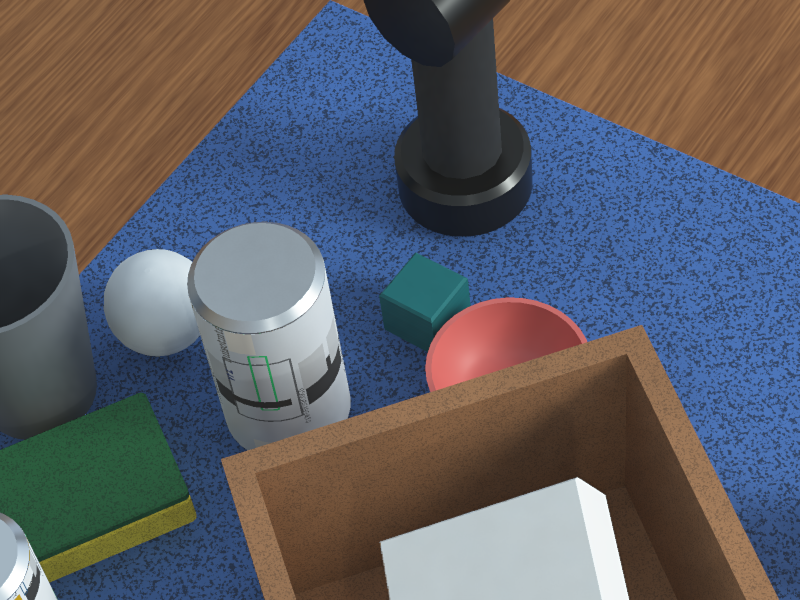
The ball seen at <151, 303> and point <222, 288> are 0.099m apart.
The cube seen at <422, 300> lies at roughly 1.005m from the camera.
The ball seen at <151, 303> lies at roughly 0.997m from the camera.
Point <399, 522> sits 0.923m from the camera.
